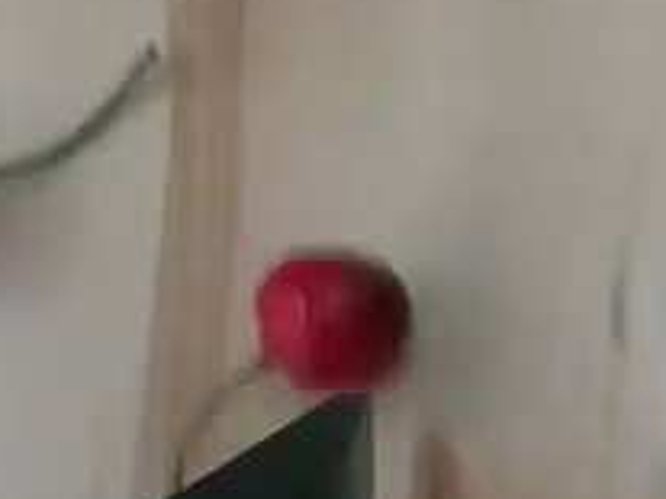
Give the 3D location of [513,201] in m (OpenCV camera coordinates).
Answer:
(0.030, -0.008, 0.169)

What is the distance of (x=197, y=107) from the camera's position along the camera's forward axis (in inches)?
7.25

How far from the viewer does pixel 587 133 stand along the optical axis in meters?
0.169

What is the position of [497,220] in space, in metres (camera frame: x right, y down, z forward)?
(0.027, -0.005, 0.169)

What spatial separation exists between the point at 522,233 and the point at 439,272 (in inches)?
0.59

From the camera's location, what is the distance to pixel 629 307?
16.1cm

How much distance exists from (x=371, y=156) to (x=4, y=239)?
0.063 metres

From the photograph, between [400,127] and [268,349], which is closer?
[268,349]

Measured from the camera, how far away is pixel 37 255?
18.4 centimetres

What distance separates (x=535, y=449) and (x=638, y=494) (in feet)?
0.057

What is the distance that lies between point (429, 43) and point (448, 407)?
6.2cm

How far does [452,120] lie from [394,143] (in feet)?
0.034

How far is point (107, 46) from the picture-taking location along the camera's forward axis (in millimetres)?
190

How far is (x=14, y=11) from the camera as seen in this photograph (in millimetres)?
196

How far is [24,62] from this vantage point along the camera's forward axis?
7.59 inches

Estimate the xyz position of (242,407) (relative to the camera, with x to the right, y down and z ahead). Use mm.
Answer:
(-14, 25, 171)

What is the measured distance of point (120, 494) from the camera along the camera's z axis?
0.172m

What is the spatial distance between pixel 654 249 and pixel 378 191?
0.046 m

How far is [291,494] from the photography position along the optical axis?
0.270 ft
